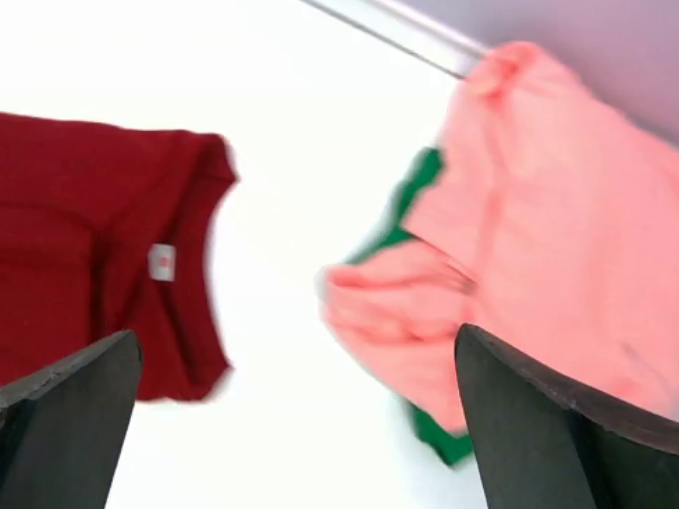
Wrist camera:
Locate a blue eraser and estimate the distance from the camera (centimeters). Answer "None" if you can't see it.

None

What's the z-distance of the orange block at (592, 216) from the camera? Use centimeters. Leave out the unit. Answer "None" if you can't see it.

None

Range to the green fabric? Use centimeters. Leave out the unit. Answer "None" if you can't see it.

38.2

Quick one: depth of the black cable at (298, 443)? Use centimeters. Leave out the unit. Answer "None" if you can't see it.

None

